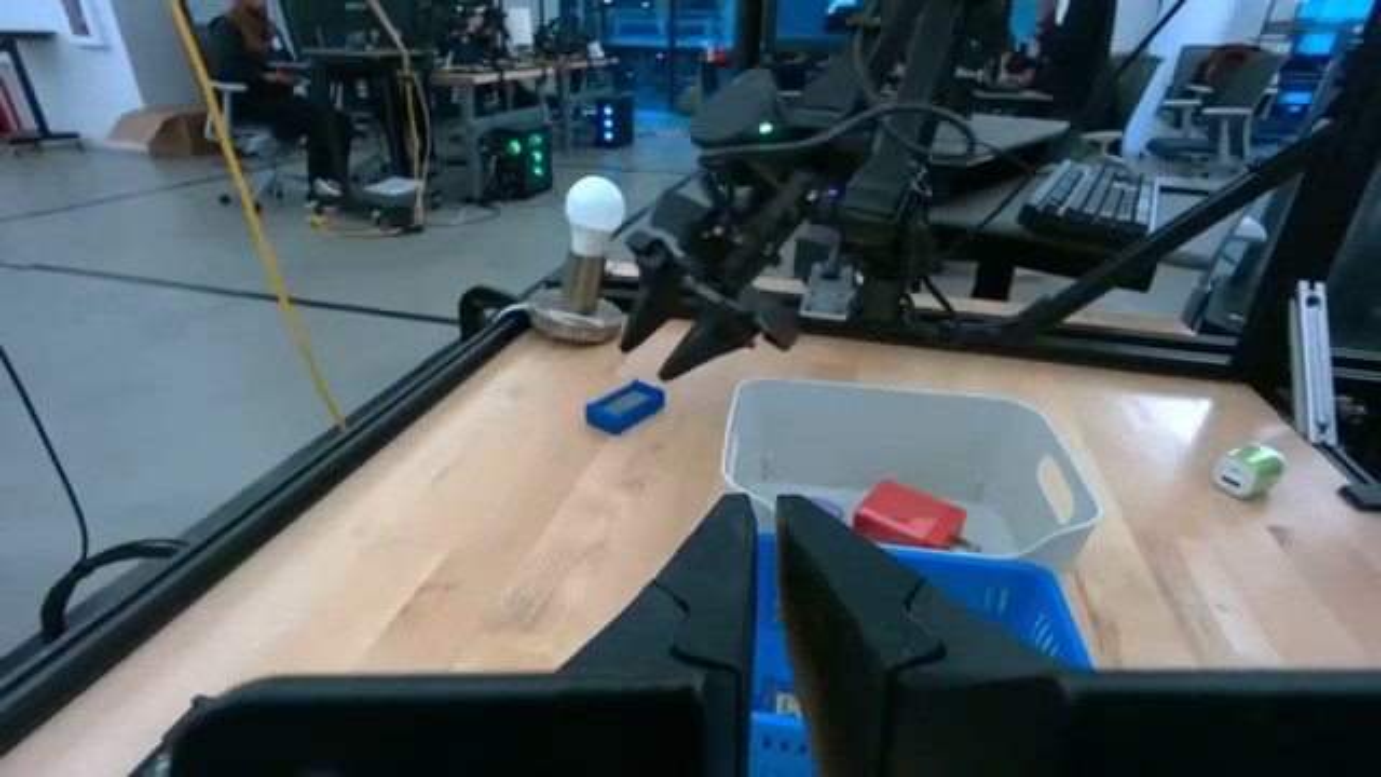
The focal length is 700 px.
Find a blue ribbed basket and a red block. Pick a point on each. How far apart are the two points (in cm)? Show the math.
Blue ribbed basket: at (1008, 592), depth ≈ 34.5 cm
Red block: at (903, 516), depth ≈ 42.3 cm
Offset across the image ≈ 3.9 cm
Depth offset = 42.3 - 34.5 = 7.8 cm
Distance = sqrt(offset across the image^2 + depth offset^2) = sqrt(3.9^2 + 7.8^2) = 8.7 cm
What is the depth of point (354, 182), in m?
4.23
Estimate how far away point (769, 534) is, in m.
0.36
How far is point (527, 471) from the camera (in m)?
0.51
